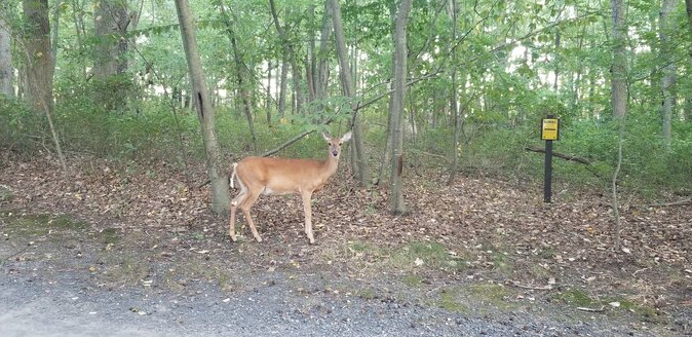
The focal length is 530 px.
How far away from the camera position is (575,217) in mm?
7879

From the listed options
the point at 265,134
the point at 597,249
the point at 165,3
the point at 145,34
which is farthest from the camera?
the point at 165,3

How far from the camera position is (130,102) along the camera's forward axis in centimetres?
1104

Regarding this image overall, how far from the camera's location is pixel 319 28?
10.6 metres

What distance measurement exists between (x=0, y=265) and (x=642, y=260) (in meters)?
6.89

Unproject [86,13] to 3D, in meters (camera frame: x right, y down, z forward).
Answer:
(-4.38, -2.61, 9.08)

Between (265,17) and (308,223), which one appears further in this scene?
(265,17)

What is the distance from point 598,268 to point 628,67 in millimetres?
2730

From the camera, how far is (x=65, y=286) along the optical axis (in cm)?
510

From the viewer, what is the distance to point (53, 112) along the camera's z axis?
1050cm

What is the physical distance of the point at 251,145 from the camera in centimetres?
1261

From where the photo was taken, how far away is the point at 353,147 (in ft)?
33.0

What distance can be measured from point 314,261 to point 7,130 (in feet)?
26.8

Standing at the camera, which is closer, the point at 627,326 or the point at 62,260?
the point at 627,326

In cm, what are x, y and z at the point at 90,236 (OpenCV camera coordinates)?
(-322, 86, 679)

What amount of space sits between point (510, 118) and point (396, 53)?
609cm

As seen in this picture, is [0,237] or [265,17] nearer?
[0,237]

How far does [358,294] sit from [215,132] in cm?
363

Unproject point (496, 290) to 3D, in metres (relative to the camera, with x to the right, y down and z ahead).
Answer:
(1.43, 1.16, 5.06)

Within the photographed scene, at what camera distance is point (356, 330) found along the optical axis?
413cm

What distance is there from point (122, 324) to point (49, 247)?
2764 millimetres

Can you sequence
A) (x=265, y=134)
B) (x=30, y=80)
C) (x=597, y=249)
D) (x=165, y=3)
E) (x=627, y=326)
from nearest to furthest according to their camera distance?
1. (x=627, y=326)
2. (x=597, y=249)
3. (x=30, y=80)
4. (x=265, y=134)
5. (x=165, y=3)

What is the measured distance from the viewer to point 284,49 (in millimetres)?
10121
